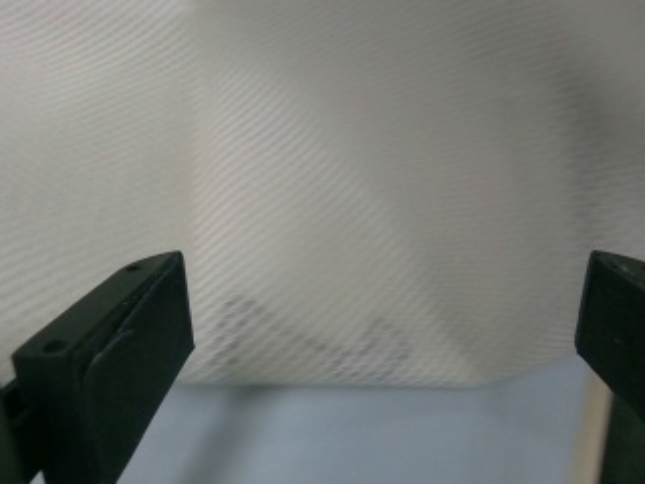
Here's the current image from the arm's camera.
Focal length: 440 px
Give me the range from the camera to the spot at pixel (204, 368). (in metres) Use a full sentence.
From where the picture was taken, the spot at pixel (204, 368) is about 0.174m away.
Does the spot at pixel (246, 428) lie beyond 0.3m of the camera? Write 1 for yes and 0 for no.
0
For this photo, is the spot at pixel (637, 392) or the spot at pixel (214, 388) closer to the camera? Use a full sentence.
The spot at pixel (637, 392) and the spot at pixel (214, 388) differ in depth, and the closer of them is the spot at pixel (637, 392).
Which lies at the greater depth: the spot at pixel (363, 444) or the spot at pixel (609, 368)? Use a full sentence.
In this photo, of the spot at pixel (363, 444) and the spot at pixel (609, 368), the more distant one is the spot at pixel (363, 444).
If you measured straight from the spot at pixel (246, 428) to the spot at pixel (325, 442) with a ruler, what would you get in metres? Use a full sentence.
From the spot at pixel (246, 428) to the spot at pixel (325, 442) it is 0.032m.
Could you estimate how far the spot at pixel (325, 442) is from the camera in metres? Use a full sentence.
From the lens, the spot at pixel (325, 442) is about 0.174m away.
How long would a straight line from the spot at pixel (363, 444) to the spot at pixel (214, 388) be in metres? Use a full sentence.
distance from the spot at pixel (363, 444) to the spot at pixel (214, 388) is roughly 0.065m
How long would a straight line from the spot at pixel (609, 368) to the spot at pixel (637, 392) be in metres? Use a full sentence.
The direct distance between the spot at pixel (609, 368) and the spot at pixel (637, 392) works out to 0.007m.
